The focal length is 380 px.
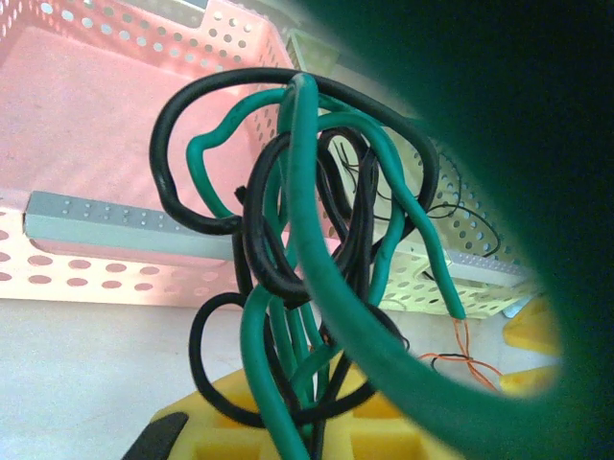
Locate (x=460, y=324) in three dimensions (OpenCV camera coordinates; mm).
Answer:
(134, 83, 328)

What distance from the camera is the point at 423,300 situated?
0.298m

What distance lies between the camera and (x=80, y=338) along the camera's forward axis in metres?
0.182

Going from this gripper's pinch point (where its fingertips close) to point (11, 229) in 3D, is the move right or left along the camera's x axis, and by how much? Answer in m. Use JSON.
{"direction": "left", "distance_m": 0.112}

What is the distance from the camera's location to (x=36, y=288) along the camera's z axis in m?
0.172

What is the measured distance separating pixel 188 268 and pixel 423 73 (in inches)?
15.94

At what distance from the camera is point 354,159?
43.0 centimetres

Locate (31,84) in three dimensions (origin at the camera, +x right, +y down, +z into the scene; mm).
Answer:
(-202, -106, 273)

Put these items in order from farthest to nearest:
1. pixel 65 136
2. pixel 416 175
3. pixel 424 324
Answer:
pixel 416 175 → pixel 424 324 → pixel 65 136

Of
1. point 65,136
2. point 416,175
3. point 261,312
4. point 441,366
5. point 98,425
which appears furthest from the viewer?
point 416,175

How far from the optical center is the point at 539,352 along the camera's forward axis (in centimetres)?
25.4

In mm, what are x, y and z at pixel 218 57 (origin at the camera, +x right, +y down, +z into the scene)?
(-89, -171, 375)

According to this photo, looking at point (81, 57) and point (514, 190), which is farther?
point (514, 190)

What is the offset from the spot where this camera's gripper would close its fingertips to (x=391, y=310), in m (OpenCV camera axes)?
(0.065, 0.029, 0.206)

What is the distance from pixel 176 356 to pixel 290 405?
152 mm

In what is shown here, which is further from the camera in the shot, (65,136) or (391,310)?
(391,310)

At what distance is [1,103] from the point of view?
9.79 inches

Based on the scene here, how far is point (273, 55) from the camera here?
1.117 feet

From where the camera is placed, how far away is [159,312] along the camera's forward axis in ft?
0.686

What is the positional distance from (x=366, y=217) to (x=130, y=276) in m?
0.144

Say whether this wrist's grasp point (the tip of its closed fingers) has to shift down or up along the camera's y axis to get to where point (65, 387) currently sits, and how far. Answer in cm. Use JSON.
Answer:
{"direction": "down", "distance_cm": 3.6}

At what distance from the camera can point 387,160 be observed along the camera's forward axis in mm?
80

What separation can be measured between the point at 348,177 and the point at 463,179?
0.129 m

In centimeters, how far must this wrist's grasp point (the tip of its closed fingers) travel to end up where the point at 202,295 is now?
12.8

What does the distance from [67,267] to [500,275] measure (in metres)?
0.253

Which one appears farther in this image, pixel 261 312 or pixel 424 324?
pixel 424 324

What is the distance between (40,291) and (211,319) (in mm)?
86
